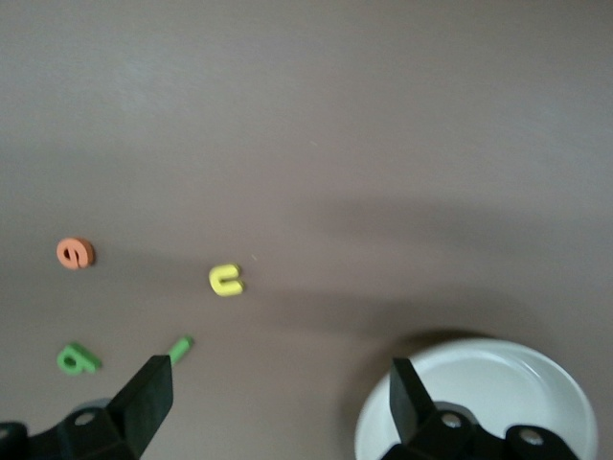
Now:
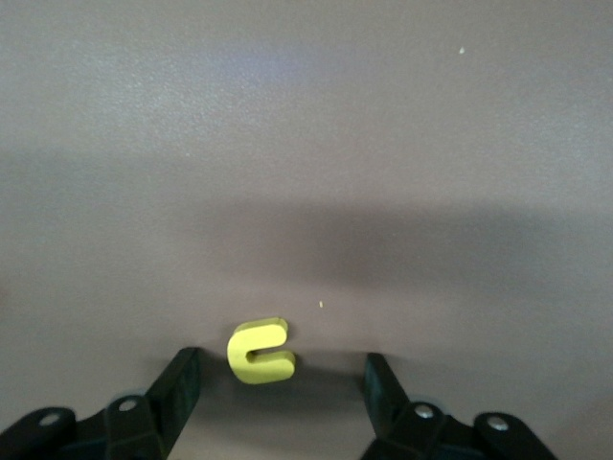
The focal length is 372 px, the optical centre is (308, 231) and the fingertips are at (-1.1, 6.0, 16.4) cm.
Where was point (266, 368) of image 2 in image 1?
[229, 288]
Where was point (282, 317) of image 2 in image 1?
[236, 263]
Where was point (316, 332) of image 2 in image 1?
[253, 272]
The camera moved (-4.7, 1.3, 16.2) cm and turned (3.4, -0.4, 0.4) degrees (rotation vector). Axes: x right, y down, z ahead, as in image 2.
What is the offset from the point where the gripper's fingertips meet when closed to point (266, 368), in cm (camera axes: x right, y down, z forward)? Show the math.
Match in image 1: (229, 288)
Lens distortion: small
Corrected for the turn = (229, 288) rotated by (-3.4, 0.4, -0.4) degrees = (231, 311)
Disparity in y = 311 - 368 = -57 px
Pixels from centre = 311 - 231 = 80 px
Depth = (focal length * move down - pixels from centre * move ahead) / disparity = (372 * 1.3 - 80 * 16.2) / (-57) = (483.6 - 1296) / (-57) = -812.4 / (-57) = 14.3 cm
Right of the camera = (x - centre x) * depth / focal length = (266 - 308) * 14.3 / 372 = -1.6 cm
Down from the camera = (y - centre y) * depth / focal length = (368 - 231) * 14.3 / 372 = 5.3 cm
From the fingertips = (right, down, depth) - fingertips = (-1.6, 5.3, 14.3) - (-1.1, 6.0, 16.4) = (-0.5, -0.7, -2.1) cm
Would closing now pinch that exact spot? yes
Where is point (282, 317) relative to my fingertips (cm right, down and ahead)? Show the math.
Match in image 1: (236, 263)
Lens distortion: small
Corrected for the turn = (236, 263) rotated by (-3.4, 0.4, -0.4) degrees = (239, 286)
Disparity in x = 239 - 282 = -43 px
Pixels from centre = 239 - 308 = -69 px
Depth = (focal length * move right - pixels from centre * move ahead) / disparity = (372 * (-4.7) - (-69) * 16.2) / (-43) = (-1748.4 - (-1117.8)) / (-43) = -630.6 / (-43) = 14.7 cm
Right of the camera = (x - centre x) * depth / focal length = (282 - 308) * 14.7 / 372 = -1.0 cm
Down from the camera = (y - centre y) * depth / focal length = (317 - 231) * 14.7 / 372 = 3.4 cm
From the fingertips = (right, down, depth) - fingertips = (-1.0, 3.4, 14.7) - (-1.1, 6.0, 16.4) = (0.1, -2.6, -1.7) cm
Would closing now pinch that exact spot? no
